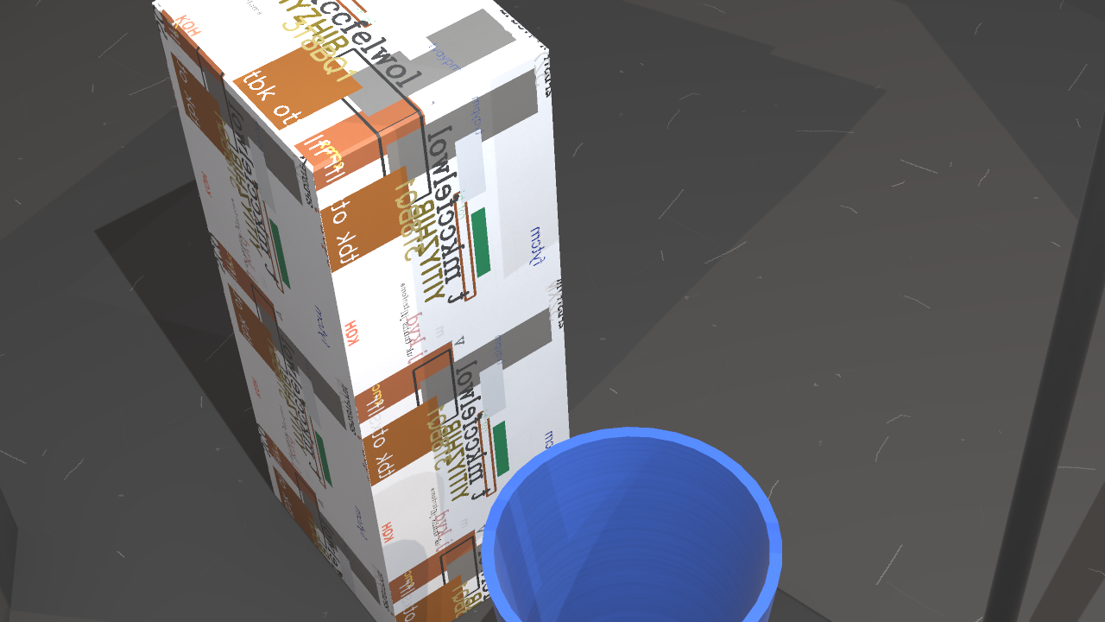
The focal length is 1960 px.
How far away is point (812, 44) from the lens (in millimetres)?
751

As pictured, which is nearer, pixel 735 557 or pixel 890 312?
pixel 735 557

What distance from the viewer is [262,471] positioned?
24.73 inches

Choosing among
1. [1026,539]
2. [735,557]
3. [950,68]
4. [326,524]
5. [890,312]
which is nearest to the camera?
[1026,539]

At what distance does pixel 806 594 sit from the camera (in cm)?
59.0

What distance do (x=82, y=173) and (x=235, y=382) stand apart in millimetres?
121

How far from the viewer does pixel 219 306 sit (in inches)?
26.58

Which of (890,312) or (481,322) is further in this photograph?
(890,312)

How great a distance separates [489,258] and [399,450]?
6.2 cm

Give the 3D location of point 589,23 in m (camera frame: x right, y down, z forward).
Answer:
(0.014, -0.112, 0.764)

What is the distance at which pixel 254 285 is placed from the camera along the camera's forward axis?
20.36 inches

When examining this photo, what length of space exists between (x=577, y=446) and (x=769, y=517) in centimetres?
5.2

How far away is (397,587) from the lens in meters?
0.557

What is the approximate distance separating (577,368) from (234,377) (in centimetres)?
11.4

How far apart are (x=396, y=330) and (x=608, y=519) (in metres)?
0.079

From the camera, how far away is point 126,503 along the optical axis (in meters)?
0.622

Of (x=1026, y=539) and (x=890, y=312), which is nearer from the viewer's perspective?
(x=1026, y=539)

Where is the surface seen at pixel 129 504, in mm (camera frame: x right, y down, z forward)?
(-134, 61, 622)

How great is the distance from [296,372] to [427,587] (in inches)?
3.27

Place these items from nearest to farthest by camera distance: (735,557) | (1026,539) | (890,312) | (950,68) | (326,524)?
(1026,539)
(735,557)
(326,524)
(890,312)
(950,68)

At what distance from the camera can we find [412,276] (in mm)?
473

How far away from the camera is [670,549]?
520 mm

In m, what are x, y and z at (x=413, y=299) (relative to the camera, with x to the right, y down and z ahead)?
(-0.034, -0.003, 0.479)
